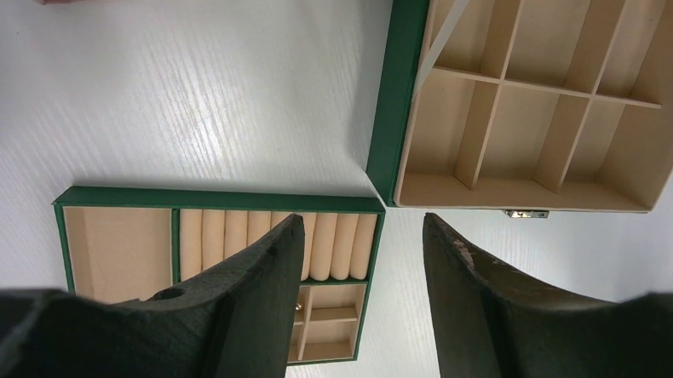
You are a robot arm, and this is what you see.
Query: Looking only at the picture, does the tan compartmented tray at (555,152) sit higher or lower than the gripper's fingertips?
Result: higher
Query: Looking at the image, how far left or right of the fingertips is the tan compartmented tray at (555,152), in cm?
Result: right by 15.9
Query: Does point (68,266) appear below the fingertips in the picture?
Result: yes
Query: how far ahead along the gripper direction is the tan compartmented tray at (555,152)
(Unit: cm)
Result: 12.5
